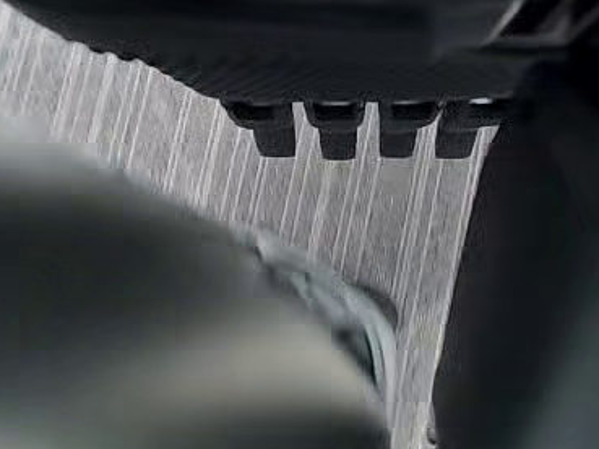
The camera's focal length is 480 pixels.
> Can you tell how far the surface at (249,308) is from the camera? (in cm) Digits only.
7.5
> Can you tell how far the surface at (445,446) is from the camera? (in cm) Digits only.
6.7
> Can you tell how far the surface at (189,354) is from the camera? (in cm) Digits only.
6.3
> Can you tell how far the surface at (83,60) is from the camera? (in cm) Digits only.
69.7
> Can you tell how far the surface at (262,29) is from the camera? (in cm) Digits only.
6.3
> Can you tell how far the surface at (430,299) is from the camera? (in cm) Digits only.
56.8
